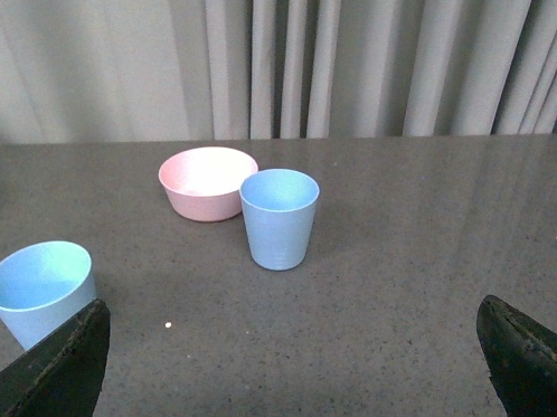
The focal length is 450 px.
lens-to-point 356,309 distance: 410 mm
viewer distance to point 257,244: 438 mm
closer one (point 188,64, point 188,237): point 188,237
deeper object, point 330,148 vs point 362,408: point 330,148
camera-to-point 25,148 distance: 695 mm
real distance point 188,237 to point 330,148: 299 mm
